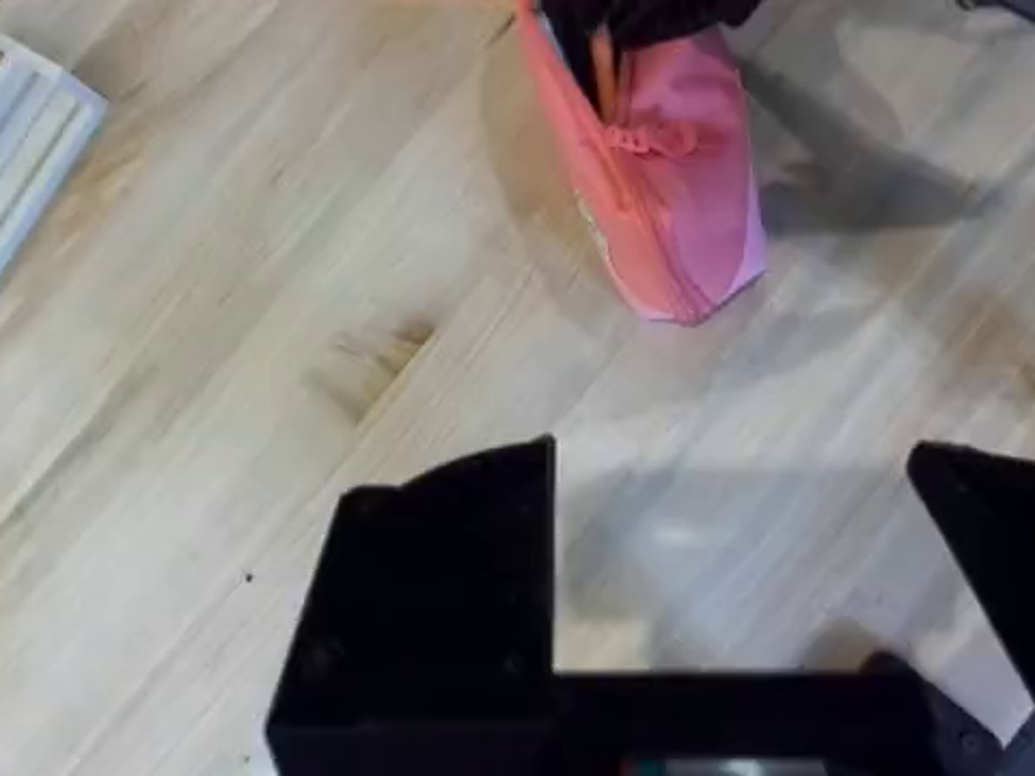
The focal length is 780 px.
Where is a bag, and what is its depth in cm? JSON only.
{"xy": [660, 173], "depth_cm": 35.8}
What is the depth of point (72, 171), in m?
0.511
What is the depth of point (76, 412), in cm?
48.3
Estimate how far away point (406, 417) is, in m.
0.448
